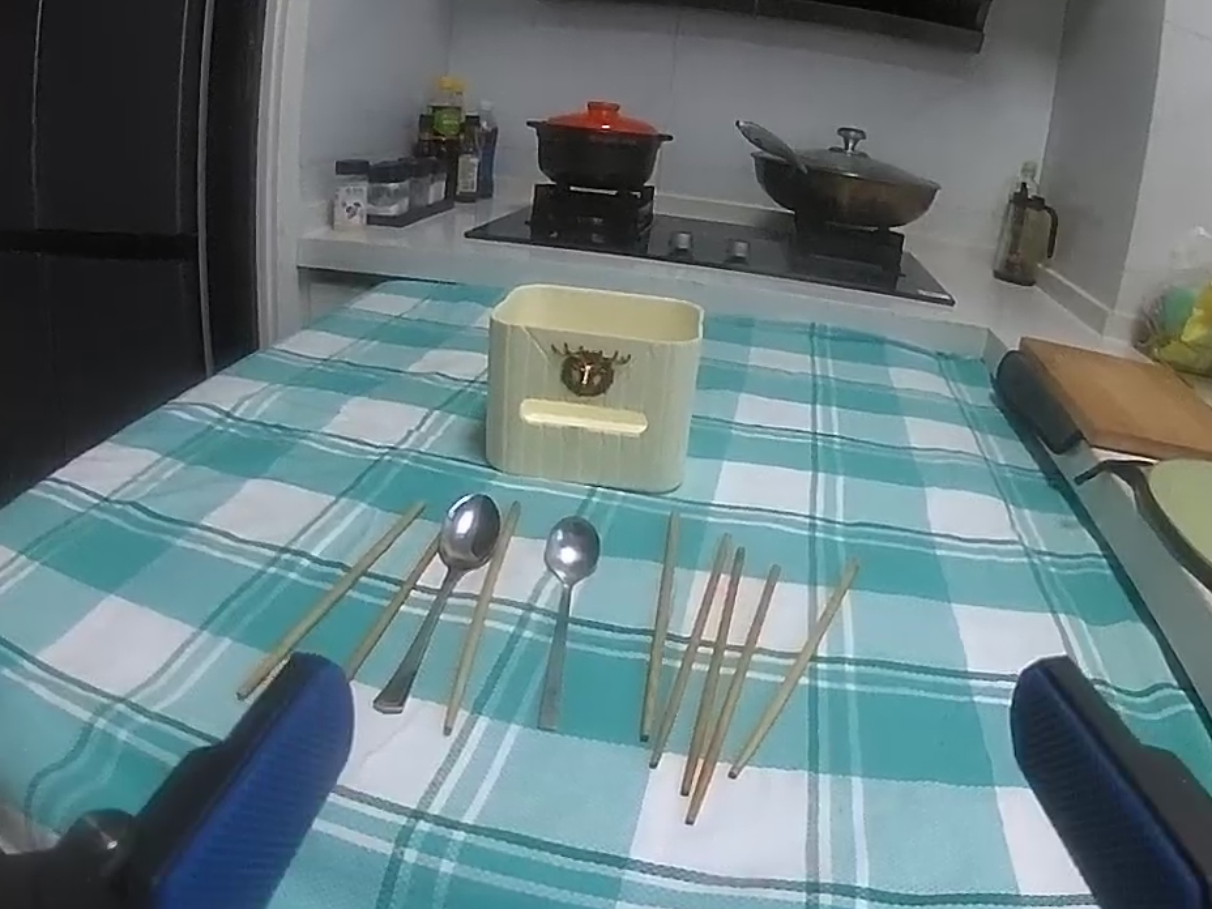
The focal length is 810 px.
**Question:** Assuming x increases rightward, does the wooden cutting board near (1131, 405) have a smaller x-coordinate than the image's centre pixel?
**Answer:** no

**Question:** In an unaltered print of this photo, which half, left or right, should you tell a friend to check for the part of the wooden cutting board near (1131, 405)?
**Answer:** right

